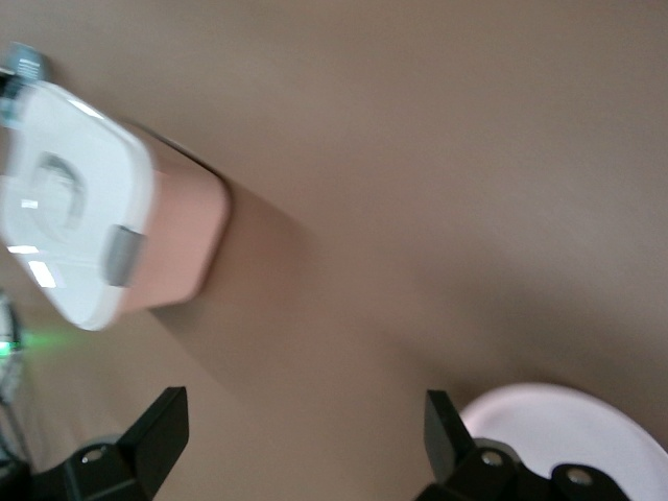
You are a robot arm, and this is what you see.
Input: Am I, at my fingertips, closer than 70cm to the pink plate at (569,428)?
Output: yes
Input: What's the distance from the claw tips to the box at (84,209)?
Output: 44.8cm
